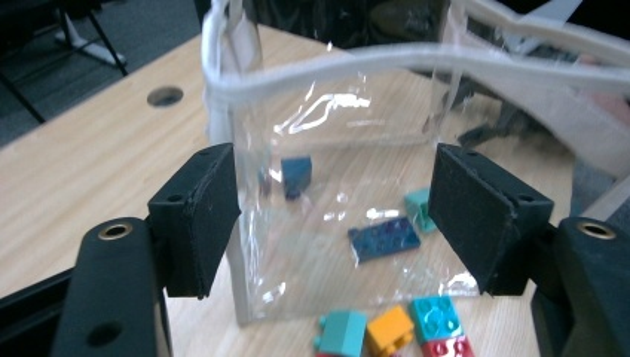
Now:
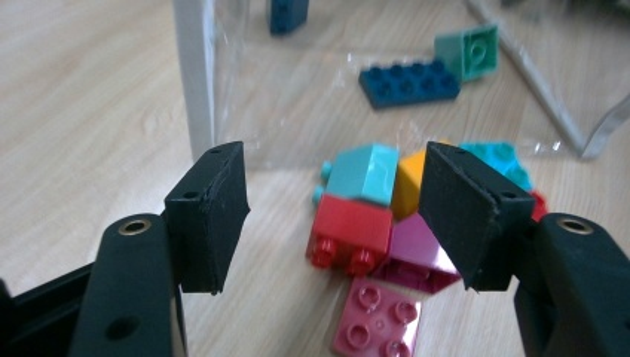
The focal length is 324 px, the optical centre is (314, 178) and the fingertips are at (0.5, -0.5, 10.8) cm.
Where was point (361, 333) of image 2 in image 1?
out of view
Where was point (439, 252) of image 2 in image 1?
out of view
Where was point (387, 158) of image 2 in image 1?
[358, 323]
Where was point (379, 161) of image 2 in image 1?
[353, 326]
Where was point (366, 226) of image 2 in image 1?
out of view
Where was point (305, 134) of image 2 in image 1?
[309, 287]
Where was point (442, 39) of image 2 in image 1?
[408, 197]
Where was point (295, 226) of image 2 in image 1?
out of view
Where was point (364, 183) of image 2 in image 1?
[343, 344]
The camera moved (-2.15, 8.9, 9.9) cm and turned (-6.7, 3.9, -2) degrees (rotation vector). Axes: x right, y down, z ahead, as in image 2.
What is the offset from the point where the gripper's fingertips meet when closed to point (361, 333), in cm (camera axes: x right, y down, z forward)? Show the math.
In image 1: out of view, so can't triangulate
Depth ≈ 13.0 cm
Right of the camera = (x - centre x) × depth / focal length = (361 - 314) × 13.0 / 324 = 1.9 cm
Down from the camera = (y - centre y) × depth / focal length = (333 - 178) × 13.0 / 324 = 6.2 cm
Offset = (right, down, depth) - fingertips = (1.9, 6.2, 13.0) - (0.5, -0.5, 10.8) = (1.4, 6.7, 2.2) cm
Between the fingers? no
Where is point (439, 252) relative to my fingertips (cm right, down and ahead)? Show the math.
In image 1: out of view, so can't triangulate
Depth ≈ 13.0 cm
Right of the camera = (x - centre x) × depth / focal length = (439 - 314) × 13.0 / 324 = 5.0 cm
Down from the camera = (y - centre y) × depth / focal length = (252 - 178) × 13.0 / 324 = 3.0 cm
Offset = (right, down, depth) - fingertips = (5.0, 3.0, 13.0) - (0.5, -0.5, 10.8) = (4.5, 3.5, 2.2) cm
Between the fingers? no
